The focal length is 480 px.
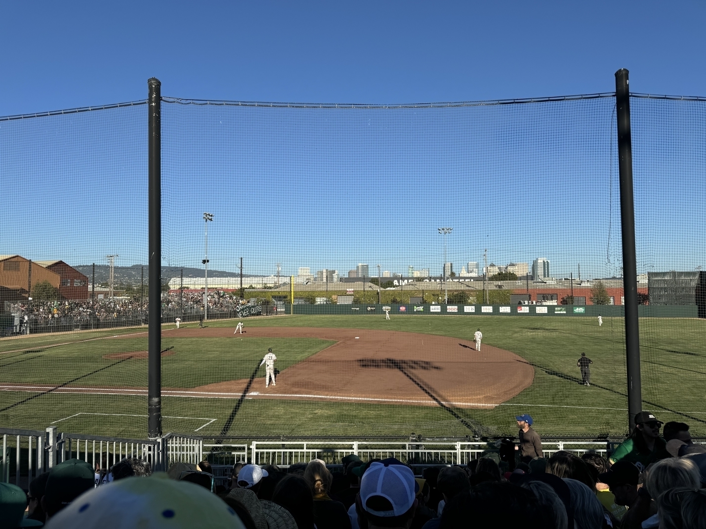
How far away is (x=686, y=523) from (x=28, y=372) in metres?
22.2

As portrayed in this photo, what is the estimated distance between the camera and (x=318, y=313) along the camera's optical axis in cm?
4838

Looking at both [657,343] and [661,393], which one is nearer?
[661,393]

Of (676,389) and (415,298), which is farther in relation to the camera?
(415,298)

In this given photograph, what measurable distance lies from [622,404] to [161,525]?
18.5 m

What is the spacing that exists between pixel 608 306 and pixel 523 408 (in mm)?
13266

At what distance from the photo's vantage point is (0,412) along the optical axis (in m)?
15.1

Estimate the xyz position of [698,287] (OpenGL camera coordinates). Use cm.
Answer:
(873, -57, -1219)

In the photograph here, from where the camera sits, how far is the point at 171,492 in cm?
96

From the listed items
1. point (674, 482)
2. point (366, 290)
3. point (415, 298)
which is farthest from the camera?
point (366, 290)

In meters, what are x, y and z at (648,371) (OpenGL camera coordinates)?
(13.03, -4.71, -21.23)

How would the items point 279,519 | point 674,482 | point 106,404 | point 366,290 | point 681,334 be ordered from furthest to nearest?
point 366,290
point 681,334
point 106,404
point 674,482
point 279,519

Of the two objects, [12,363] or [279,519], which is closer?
[279,519]

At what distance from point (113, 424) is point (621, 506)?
13.6m

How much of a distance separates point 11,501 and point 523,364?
24.4 meters

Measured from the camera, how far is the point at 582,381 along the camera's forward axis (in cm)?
1997

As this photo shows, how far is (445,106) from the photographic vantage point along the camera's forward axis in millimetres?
9188

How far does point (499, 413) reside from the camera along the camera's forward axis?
1537cm

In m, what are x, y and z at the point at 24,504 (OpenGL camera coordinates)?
(-1.45, -1.06, -2.13)

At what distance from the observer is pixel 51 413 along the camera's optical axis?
15.0m

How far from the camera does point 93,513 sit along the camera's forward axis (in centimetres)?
90

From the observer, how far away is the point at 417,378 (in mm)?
20922

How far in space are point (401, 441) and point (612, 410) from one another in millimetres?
8927
